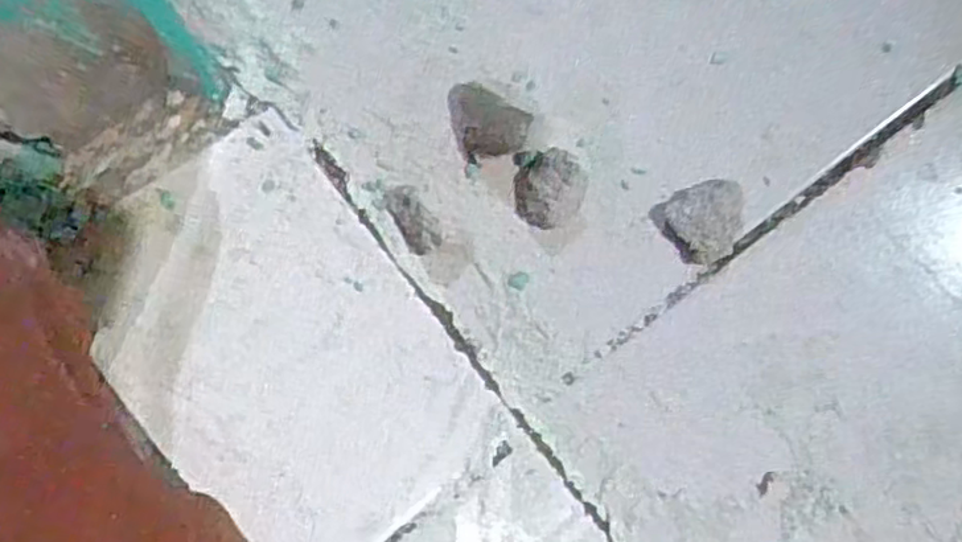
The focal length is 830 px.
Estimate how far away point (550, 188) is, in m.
0.37
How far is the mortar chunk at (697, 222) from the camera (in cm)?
38.0
